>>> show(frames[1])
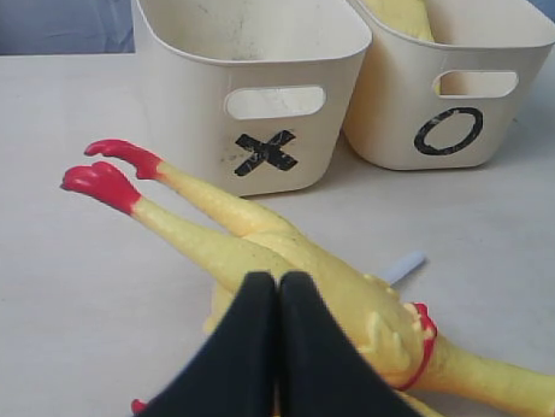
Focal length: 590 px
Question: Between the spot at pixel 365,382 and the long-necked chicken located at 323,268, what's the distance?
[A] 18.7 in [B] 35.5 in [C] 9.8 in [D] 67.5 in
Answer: [C] 9.8 in

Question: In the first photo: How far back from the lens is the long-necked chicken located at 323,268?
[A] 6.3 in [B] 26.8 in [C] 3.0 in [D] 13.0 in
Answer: [D] 13.0 in

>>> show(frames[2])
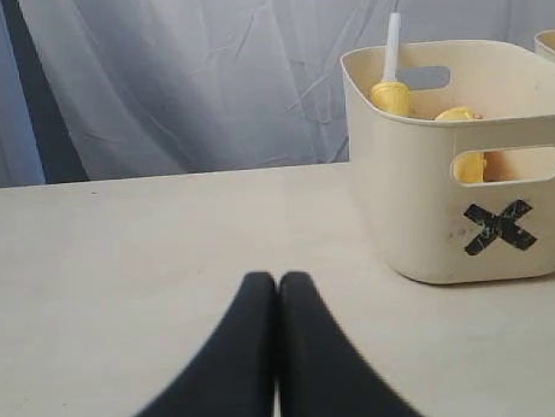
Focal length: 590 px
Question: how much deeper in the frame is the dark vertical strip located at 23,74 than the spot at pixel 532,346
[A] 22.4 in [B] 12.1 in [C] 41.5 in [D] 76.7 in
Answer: [A] 22.4 in

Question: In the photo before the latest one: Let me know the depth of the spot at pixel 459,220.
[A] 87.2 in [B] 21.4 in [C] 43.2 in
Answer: [B] 21.4 in

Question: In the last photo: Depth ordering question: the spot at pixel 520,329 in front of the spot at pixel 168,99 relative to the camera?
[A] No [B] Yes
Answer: [B] Yes

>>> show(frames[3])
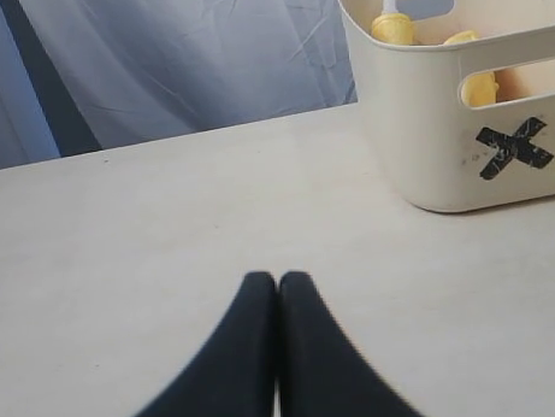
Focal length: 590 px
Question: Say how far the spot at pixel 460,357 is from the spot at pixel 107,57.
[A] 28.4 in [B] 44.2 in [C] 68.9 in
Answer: [A] 28.4 in

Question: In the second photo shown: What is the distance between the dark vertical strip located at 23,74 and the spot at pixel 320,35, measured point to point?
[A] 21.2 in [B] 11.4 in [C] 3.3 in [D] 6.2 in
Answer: [A] 21.2 in

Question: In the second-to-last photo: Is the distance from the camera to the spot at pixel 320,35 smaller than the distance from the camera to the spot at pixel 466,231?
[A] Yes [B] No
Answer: [B] No

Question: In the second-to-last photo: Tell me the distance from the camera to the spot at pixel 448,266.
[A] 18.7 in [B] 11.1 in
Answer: [A] 18.7 in

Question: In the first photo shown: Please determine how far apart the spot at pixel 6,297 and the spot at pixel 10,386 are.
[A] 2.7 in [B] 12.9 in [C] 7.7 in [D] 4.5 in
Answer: [A] 2.7 in

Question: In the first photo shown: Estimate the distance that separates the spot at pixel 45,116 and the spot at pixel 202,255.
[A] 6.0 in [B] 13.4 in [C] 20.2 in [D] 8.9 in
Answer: [B] 13.4 in

